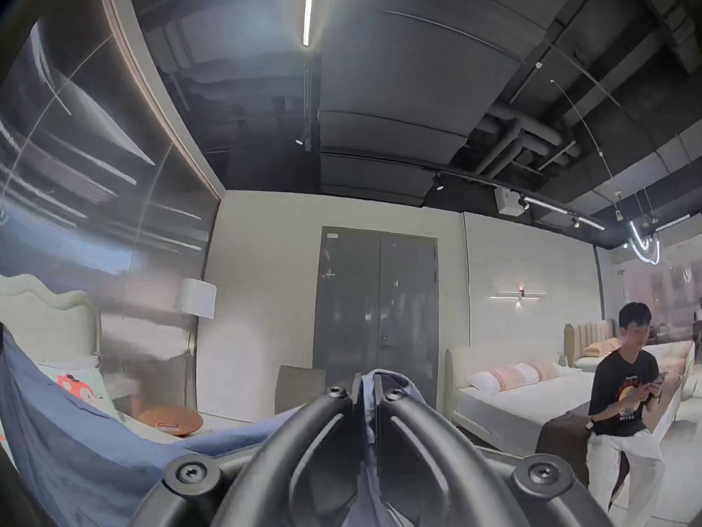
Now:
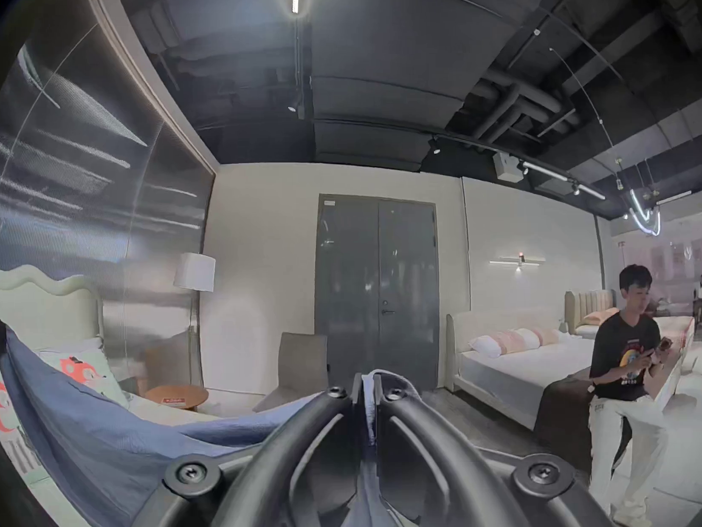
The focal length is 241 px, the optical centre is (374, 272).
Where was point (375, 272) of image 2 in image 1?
[375, 306]
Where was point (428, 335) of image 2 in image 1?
[427, 370]
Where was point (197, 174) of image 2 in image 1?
[202, 197]
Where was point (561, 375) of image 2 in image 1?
[560, 412]
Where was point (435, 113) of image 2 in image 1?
[439, 150]
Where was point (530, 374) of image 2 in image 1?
[528, 411]
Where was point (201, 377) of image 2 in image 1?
[195, 402]
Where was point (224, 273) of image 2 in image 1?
[224, 299]
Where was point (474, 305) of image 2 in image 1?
[473, 340]
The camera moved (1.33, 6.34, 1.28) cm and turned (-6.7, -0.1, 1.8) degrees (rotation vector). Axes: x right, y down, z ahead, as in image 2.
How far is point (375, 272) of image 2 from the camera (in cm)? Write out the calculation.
Match in image 1: (375, 306)
Lens distortion: small
Corrected for the turn = (375, 306) rotated by (6.7, 0.1, -1.8) degrees = (376, 278)
Disparity in y = 278 − 272 = 6 px, too small to triangulate
Depth ≈ 271.0 cm
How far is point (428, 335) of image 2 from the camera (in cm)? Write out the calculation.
Match in image 1: (427, 370)
Lens distortion: small
Corrected for the turn = (427, 370) rotated by (6.7, 0.1, -1.8) degrees = (428, 337)
Disparity in y = 337 − 335 = 2 px, too small to triangulate
Depth ≈ 274.4 cm
